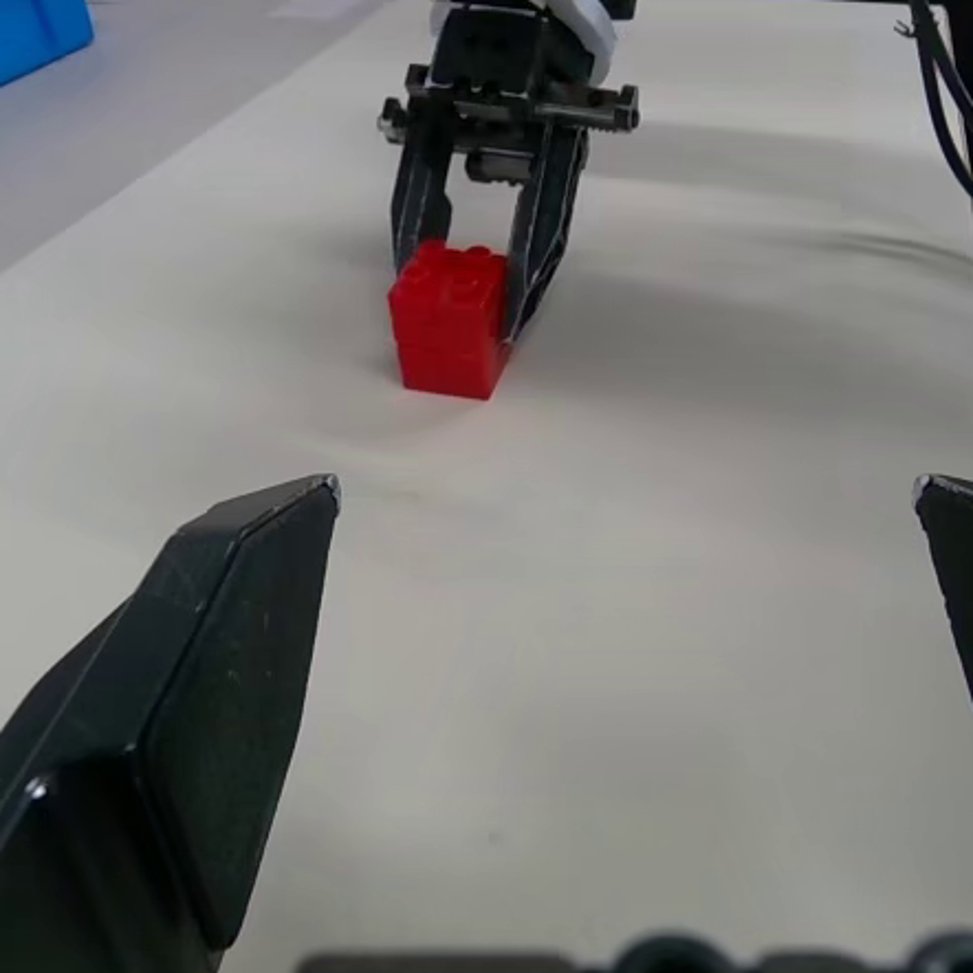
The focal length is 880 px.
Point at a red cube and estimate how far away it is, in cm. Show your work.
Location: (450, 322)
Opposite edges: (445, 242), (449, 394)
Size in the image = √((449 - 445)² + (394 - 242)²) = 152 px
True size ≈ 5.0 cm
Depth = focal length · true size / size in the image = 880 · 5.0 / 152 = 28.9 cm
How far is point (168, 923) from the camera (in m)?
0.066
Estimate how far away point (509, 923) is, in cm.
16.6
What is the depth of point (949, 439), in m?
0.270
